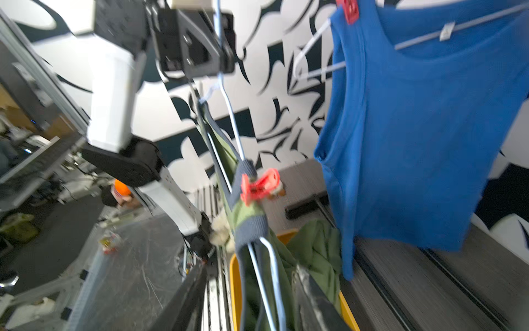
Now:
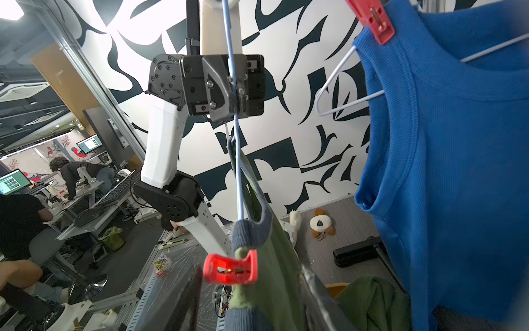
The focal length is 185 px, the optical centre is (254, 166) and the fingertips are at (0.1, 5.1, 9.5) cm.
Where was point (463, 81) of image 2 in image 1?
[393, 63]
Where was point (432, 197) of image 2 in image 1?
[364, 151]
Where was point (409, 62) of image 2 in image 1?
[364, 42]
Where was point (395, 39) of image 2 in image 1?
[358, 20]
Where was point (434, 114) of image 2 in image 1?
[374, 86]
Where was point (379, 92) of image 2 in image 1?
[341, 64]
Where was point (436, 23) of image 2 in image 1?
[384, 12]
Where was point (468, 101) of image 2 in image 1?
[394, 78]
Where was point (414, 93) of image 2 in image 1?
[364, 68]
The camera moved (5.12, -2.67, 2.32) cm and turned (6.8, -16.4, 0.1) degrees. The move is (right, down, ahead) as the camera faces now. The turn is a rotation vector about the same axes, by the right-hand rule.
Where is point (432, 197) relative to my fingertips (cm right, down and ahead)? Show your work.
Match in image 1: (364, 151)
Lens distortion: small, but non-square pixels can throw off triangulation
Depth ≈ 22.8 cm
Right of the camera ≈ 22.0 cm
Down from the camera ≈ 3.6 cm
Offset = (right, down, depth) − fingertips = (22.0, 3.6, 22.8) − (0.1, 5.1, 9.5) = (21.9, -1.5, 13.3) cm
Between the fingers? no
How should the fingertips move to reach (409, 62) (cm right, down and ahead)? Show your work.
Match in image 1: (364, 42)
Lens distortion: small
With the camera's turn undone = (364, 42) rotated by (-6.8, 16.4, -0.1) degrees = (439, 46)
Shift in x = 439 − 409 = 30 px
Pixels from centre = 439 − 254 = 185 px
Depth = (focal length × move right − pixels from centre × move ahead) / shift = (185 × 5.12 − 185 × 2.32) / 30 = (947.2 − 429.2) / 30 = 518 / 30 = 17.3 cm
Right of the camera ≈ 14.4 cm
Down from the camera ≈ -9.1 cm
Offset = (right, down, depth) − fingertips = (14.4, -9.1, 17.3) − (0.1, 5.1, 9.5) = (14.3, -14.2, 7.8) cm
Between the fingers? no
